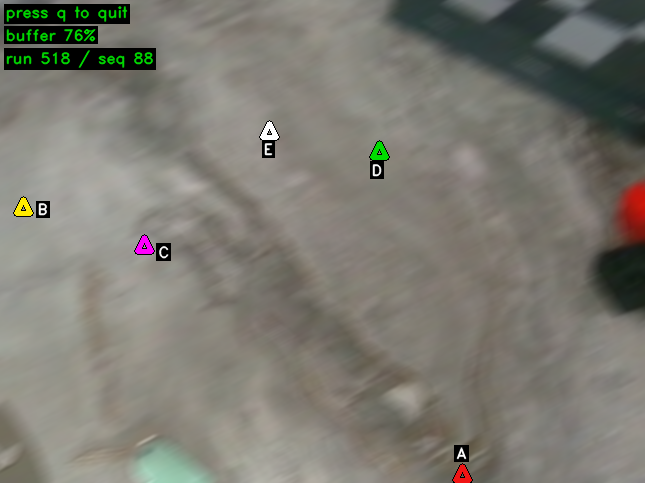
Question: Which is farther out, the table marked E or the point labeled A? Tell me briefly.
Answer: The table marked E, by depth.

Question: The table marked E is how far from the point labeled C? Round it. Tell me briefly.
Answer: About 13 centimeters apart.

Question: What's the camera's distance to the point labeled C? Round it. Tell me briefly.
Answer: Depth: 46 centimeters.

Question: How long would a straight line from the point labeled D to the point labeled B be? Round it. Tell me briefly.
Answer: roughly 26 centimeters

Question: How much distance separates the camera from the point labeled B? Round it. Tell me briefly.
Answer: Its depth is about 50 centimeters.

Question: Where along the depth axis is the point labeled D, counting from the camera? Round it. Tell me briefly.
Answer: Approximately 49 centimeters.

